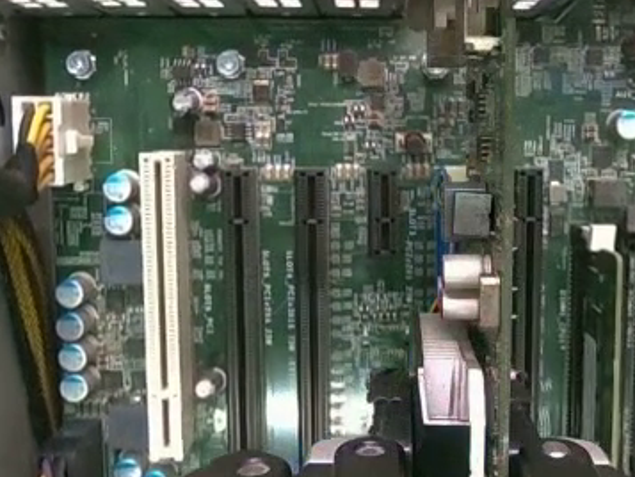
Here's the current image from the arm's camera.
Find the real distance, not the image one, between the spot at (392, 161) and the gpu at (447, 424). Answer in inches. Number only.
4.0

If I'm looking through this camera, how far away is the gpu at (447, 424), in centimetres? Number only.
11.4

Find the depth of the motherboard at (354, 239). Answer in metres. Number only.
0.205

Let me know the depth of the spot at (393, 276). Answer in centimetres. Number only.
20.5

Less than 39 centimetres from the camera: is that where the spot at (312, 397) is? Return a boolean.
True

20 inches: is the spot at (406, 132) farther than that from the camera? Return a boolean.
False

